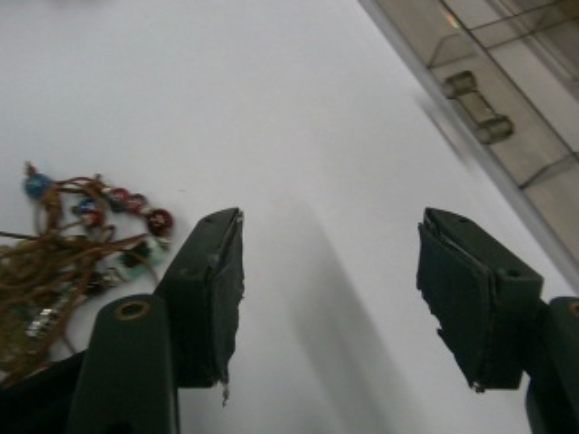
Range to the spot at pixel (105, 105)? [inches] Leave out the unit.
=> 6.7
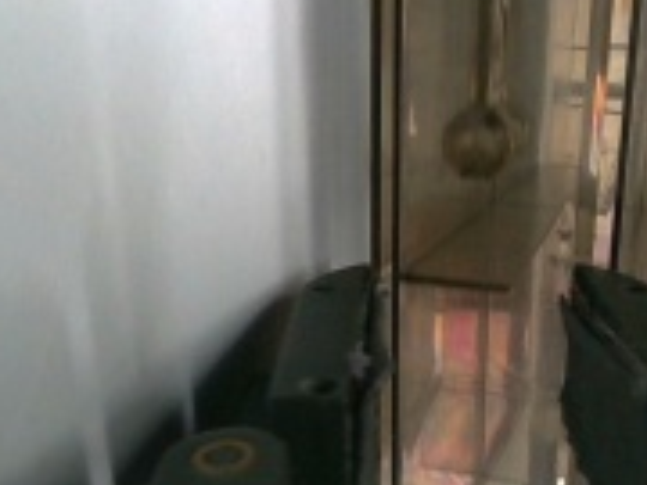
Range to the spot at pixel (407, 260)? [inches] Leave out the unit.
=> 4.2
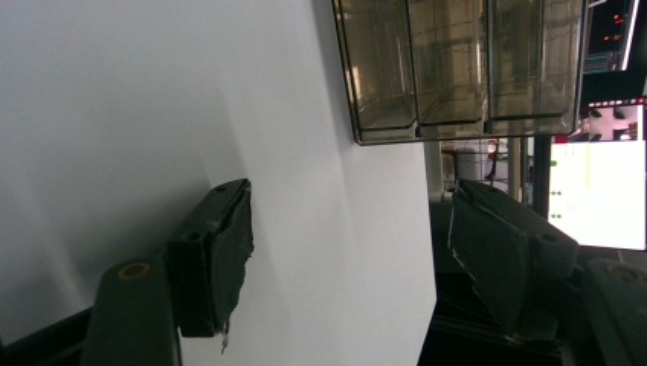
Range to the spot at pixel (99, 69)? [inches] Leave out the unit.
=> 3.0
